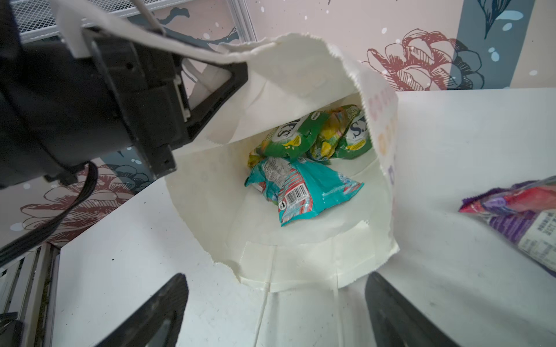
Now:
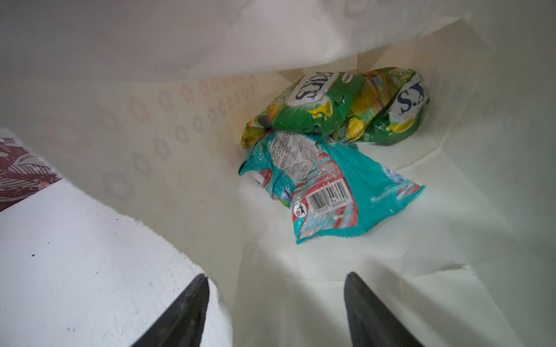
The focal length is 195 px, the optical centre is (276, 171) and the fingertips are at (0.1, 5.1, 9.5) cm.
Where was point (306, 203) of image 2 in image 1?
[285, 200]
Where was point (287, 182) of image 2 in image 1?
[276, 188]
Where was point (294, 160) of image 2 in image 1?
[279, 174]
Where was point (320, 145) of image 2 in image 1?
[291, 164]
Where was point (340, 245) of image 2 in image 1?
[307, 224]
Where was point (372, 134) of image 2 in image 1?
[339, 152]
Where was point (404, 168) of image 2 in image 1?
[358, 173]
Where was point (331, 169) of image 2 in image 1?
[297, 178]
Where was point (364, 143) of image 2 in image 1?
[336, 159]
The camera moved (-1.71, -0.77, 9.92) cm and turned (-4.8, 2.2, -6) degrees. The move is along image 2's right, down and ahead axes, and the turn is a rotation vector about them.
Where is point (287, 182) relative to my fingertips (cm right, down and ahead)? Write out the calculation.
Same point in image 1: (276, 188)
Lens distortion: small, but non-square pixels can throw off triangulation
Depth ≈ 17.9 cm
Right of the camera = (x − centre x) × depth ÷ focal length = (287 − 276) × 17.9 ÷ 195 = 1.0 cm
Down from the camera = (y − centre y) × depth ÷ focal length = (182 − 171) × 17.9 ÷ 195 = 1.0 cm
From the fingertips = (right, down, depth) − fingertips = (1.0, 1.0, 17.9) − (0.1, 5.1, 9.5) = (0.9, -4.1, 8.4) cm
If I closed now, would that point be between the fingertips? no
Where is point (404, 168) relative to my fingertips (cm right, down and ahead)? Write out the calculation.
Same point in image 1: (358, 173)
Lens distortion: small
Corrected for the turn = (358, 173) rotated by (4.8, -2.2, 6) degrees = (350, 165)
Parallax in x = 350 − 404 = -54 px
Pixels from centre = 350 − 276 = 74 px
Depth = (focal length × move right − pixels from centre × move ahead) ÷ parallax = (195 × (-1.71) − 74 × 9.92) ÷ (-54) = (-333.45 − 734.08) ÷ (-54) = -1067.53 ÷ (-54) = 19.8 cm
Right of the camera = (x − centre x) × depth ÷ focal length = (404 − 276) × 19.8 ÷ 195 = 13.0 cm
Down from the camera = (y − centre y) × depth ÷ focal length = (168 − 171) × 19.8 ÷ 195 = -0.3 cm
From the fingertips = (right, down, depth) − fingertips = (13.0, -0.3, 19.8) − (0.1, 5.1, 9.5) = (12.9, -5.4, 10.3) cm
If I closed now, would that point be between the fingertips? no
